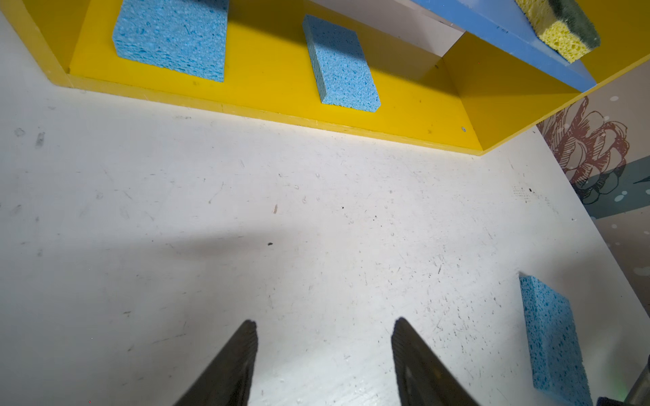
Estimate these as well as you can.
the dark-green-on-yellow sponge at pixel 565,30 distance (gripper tips):
32 cm
tool tip to the light-blue sponge at pixel 170,34 along axis:
16 cm
the bottom sponge at pixel 556,358 horizontal offset from tool tip:
right by 26 cm
required lateral move for the light-blue sponge at pixel 170,34:
left
gripper approach offset of the bottom sponge at pixel 556,358:
9 cm
